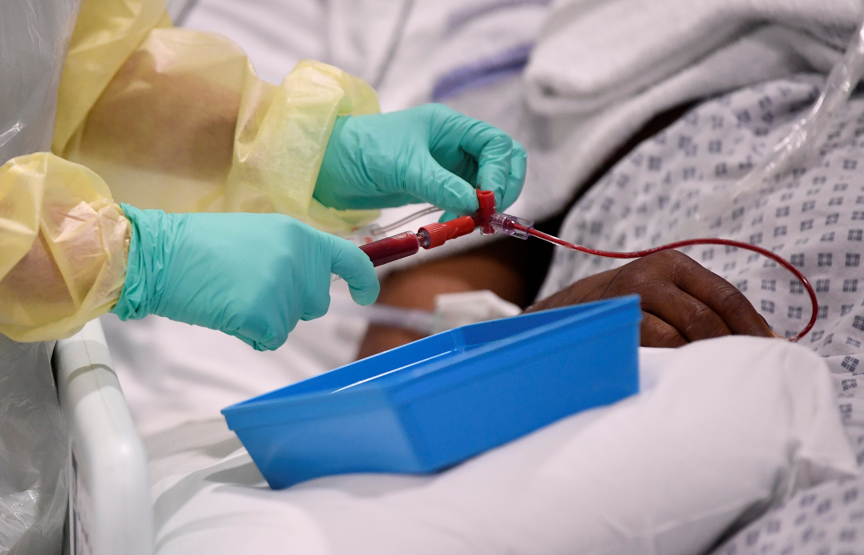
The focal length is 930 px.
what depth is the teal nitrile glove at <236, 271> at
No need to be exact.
0.58 metres
